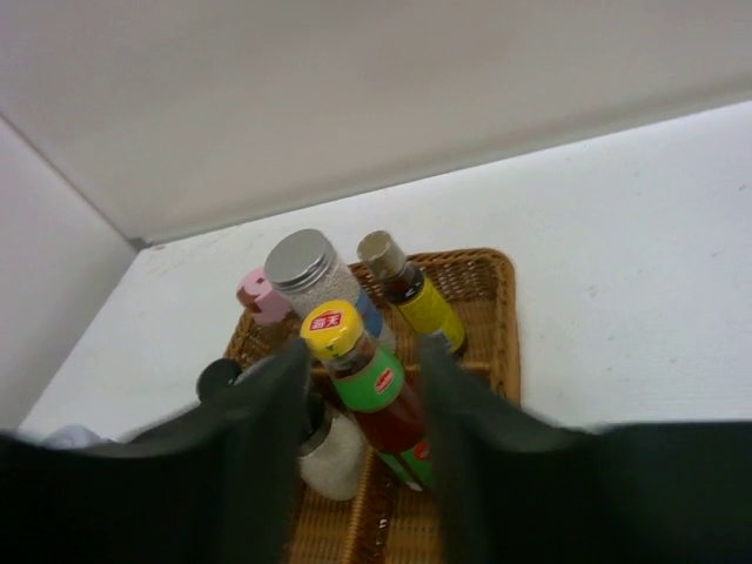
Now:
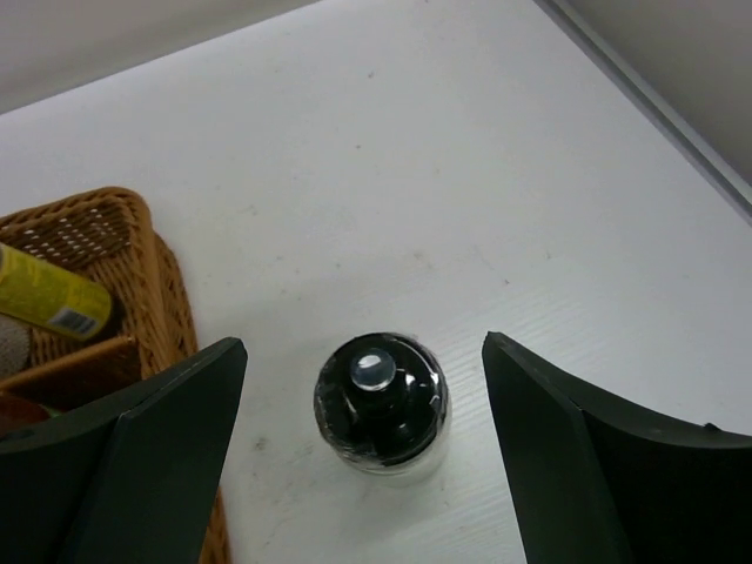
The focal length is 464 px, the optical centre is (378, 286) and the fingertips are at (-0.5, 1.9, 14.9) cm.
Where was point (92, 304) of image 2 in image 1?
[454, 332]
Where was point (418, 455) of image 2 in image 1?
out of view
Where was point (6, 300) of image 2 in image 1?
[416, 311]
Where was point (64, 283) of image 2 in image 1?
[446, 311]
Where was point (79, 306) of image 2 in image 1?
[447, 330]
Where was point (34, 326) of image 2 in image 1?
[414, 335]
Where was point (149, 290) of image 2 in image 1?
[508, 334]
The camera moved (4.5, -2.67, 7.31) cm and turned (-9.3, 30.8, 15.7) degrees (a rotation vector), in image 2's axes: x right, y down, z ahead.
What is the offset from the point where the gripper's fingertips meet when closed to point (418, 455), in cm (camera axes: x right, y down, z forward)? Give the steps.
Match in image 1: out of view, so can't triangulate
Estimated depth ≈ 19.2 cm
Right of the camera = (x - centre x) · depth / focal length = (418 - 378) · 19.2 / 464 = 1.7 cm
Down from the camera = (y - centre y) · depth / focal length = (455 - 286) · 19.2 / 464 = 7.0 cm
Offset = (right, down, depth) - fingertips = (1.7, 7.0, 19.2) - (-0.5, 1.9, 14.9) = (2.2, 5.1, 4.3) cm
If I closed now, would that point be between the fingertips? no
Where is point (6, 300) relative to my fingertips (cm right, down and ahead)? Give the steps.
Match in image 1: (416, 311)
Lens distortion: small
With the camera's turn undone = (416, 311) rotated by (9.3, -30.8, -15.7) degrees = (148, 258)
Disparity in x = 148 - 6 = 142 px
Pixels from centre = 148 - 378 = -230 px
Depth = (focal length · move right - pixels from centre · move ahead) / disparity = (464 · 4.5 - (-230) · 7.31) / 142 = (2088 - (-1681.3)) / 142 = 3769.3 / 142 = 26.5 cm
Right of the camera ≈ -21.6 cm
Down from the camera ≈ 0.8 cm
Offset = (right, down, depth) - fingertips = (-21.6, 0.8, 26.5) - (-0.5, 1.9, 14.9) = (-21.1, -1.1, 11.6) cm
If I closed now, would that point be between the fingertips? no
